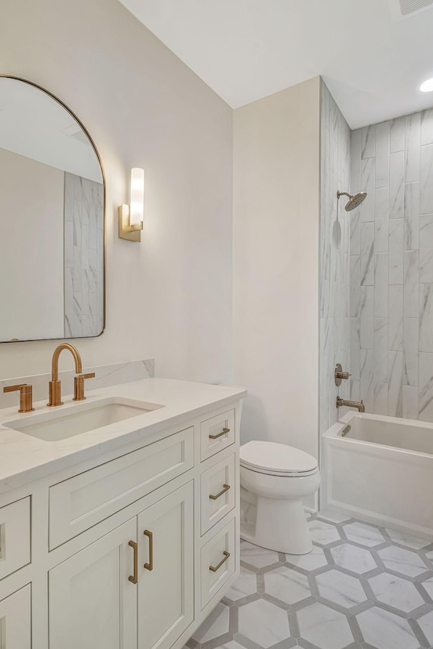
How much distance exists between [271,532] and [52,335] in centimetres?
144

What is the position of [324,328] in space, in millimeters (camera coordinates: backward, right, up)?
(-2340, 675, -28)

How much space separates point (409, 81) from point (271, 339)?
5.98 ft

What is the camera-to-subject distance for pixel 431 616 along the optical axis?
146cm

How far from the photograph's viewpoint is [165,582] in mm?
1115

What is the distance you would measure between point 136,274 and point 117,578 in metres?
1.23

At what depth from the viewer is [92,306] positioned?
1554 millimetres

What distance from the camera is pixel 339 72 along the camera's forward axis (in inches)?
88.5

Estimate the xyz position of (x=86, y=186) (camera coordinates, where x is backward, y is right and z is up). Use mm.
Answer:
(-1525, -534, 565)

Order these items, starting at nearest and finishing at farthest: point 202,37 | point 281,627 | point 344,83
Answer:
point 281,627 < point 202,37 < point 344,83

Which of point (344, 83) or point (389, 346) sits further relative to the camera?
point (389, 346)

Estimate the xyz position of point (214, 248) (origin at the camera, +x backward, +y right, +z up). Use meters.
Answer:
(-2.41, -0.01, 0.49)

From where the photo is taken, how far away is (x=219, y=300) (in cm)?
247

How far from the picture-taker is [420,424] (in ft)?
8.44

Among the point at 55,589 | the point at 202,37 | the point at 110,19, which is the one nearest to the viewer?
the point at 55,589

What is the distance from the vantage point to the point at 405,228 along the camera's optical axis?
279 cm

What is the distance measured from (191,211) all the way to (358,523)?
2053 millimetres

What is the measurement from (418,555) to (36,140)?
2.51m

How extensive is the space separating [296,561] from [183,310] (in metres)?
1.39

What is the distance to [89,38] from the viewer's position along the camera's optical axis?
1552mm

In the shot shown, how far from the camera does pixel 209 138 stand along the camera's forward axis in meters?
2.35

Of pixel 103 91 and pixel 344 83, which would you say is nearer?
pixel 103 91
